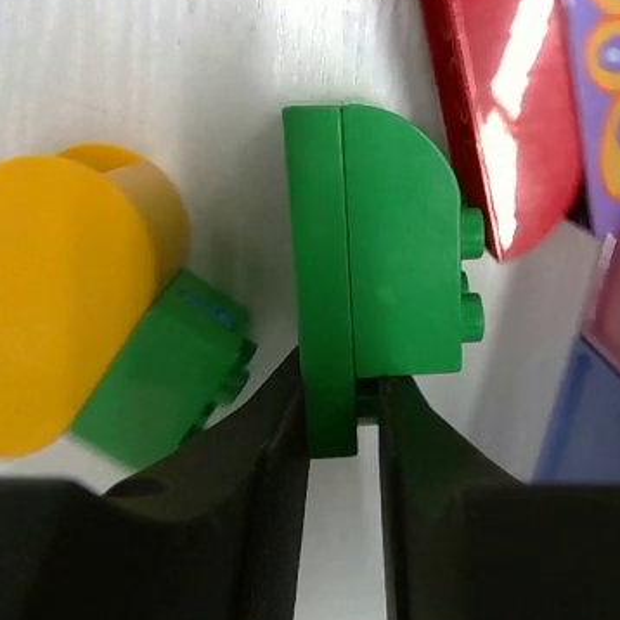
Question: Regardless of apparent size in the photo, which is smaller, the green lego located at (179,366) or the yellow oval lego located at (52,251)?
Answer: The green lego

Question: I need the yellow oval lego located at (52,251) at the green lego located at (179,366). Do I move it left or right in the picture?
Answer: Right

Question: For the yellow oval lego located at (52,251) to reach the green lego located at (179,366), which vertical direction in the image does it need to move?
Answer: Down

